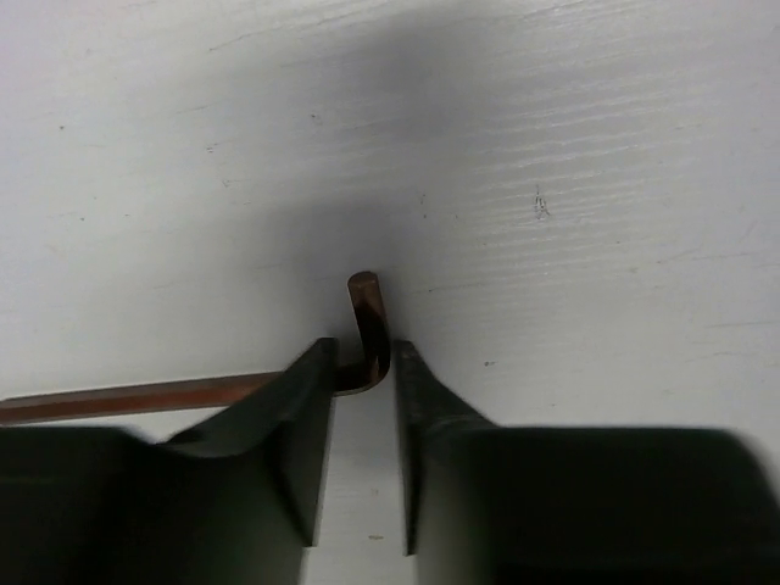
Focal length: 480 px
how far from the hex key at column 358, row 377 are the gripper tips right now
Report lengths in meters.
0.009 m
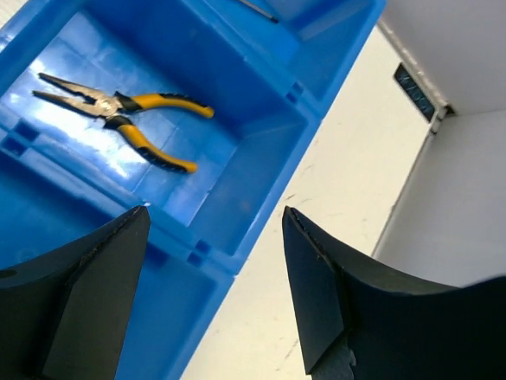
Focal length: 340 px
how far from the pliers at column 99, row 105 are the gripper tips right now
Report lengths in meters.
0.205 m
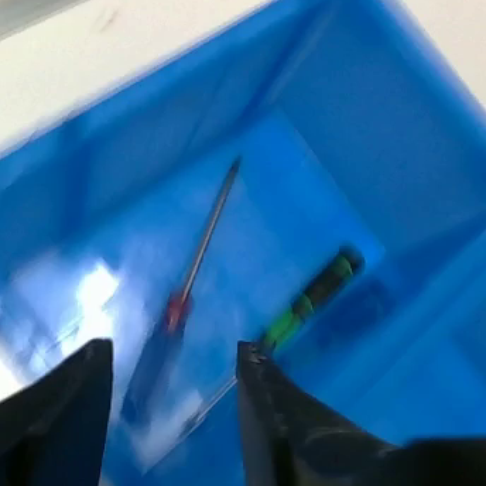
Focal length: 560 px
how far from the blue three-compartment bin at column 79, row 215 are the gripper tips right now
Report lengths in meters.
0.156 m
